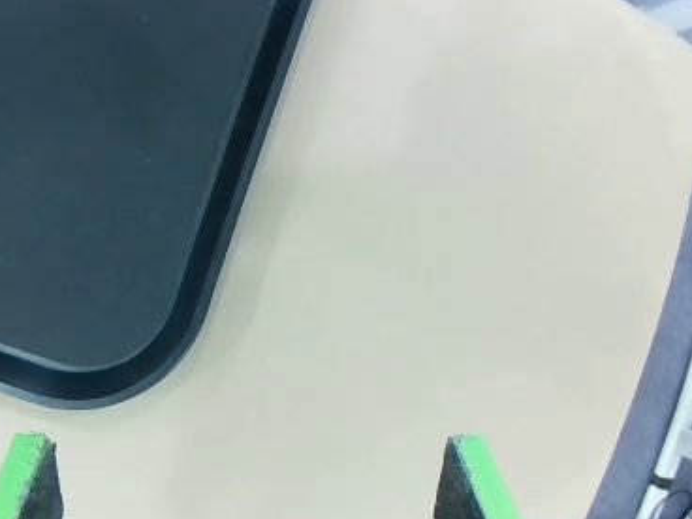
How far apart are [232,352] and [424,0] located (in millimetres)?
192

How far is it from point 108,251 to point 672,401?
1438 millimetres

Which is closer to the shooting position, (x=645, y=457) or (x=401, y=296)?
(x=401, y=296)

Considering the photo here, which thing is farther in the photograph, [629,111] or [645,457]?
[645,457]

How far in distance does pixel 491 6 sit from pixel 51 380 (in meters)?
0.278

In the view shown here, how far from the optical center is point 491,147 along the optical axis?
32.8 centimetres

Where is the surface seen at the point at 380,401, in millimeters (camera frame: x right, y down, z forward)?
(17, 67, 320)

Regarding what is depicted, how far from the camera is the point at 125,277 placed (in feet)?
0.934

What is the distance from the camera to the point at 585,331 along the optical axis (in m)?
0.347

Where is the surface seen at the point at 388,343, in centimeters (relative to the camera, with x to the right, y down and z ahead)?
(2.0, 3.9, 31.9)

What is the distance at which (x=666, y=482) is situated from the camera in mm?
1364

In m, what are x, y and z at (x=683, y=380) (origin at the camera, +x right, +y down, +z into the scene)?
(0.773, 0.265, 1.402)

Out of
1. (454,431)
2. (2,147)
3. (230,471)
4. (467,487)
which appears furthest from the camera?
(454,431)

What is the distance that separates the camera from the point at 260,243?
0.994 feet

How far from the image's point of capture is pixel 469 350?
330 millimetres

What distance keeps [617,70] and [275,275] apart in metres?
0.217

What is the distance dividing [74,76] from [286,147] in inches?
3.96

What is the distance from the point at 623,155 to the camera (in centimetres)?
34.9

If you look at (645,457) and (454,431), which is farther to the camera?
(645,457)

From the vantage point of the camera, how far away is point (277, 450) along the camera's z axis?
0.309 metres

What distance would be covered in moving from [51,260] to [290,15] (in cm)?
15.1

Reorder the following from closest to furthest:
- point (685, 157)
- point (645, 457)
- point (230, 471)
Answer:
point (230, 471), point (685, 157), point (645, 457)

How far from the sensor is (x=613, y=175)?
1.139 ft
